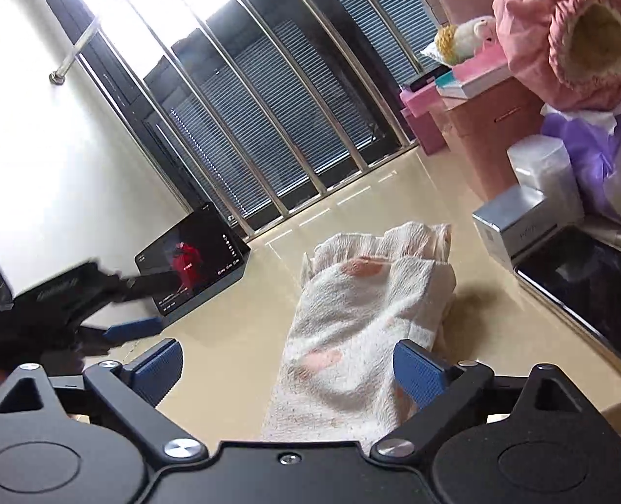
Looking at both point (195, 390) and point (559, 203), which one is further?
point (195, 390)

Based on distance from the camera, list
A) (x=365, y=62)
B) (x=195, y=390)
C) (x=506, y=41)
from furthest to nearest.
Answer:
(x=365, y=62)
(x=195, y=390)
(x=506, y=41)

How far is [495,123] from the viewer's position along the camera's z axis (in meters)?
0.32

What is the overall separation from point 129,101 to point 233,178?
0.45 m

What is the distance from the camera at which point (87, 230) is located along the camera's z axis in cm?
84.8

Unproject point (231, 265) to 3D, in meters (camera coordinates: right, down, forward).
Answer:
(-0.191, 0.033, 0.868)

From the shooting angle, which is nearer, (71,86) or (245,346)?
(245,346)

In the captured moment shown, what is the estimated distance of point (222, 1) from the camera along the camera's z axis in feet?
2.60

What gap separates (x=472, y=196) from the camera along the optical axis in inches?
17.72

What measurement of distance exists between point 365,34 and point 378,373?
88.8cm

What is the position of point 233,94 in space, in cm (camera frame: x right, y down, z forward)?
(-20.9, -43.5, 92.2)

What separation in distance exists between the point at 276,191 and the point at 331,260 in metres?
0.72

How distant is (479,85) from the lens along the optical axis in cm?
30.3

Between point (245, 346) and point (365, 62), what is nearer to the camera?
point (245, 346)

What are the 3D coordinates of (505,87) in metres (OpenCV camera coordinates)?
(0.196, -0.163, 0.297)

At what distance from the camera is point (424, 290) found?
0.832ft

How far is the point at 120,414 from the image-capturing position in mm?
60

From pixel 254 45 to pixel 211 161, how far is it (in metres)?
0.36

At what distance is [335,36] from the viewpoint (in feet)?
2.47

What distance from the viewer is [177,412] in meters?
0.42

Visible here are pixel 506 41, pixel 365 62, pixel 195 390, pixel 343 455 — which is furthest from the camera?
pixel 365 62

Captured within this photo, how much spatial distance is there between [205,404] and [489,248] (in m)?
0.36

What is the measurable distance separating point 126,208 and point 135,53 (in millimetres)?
488
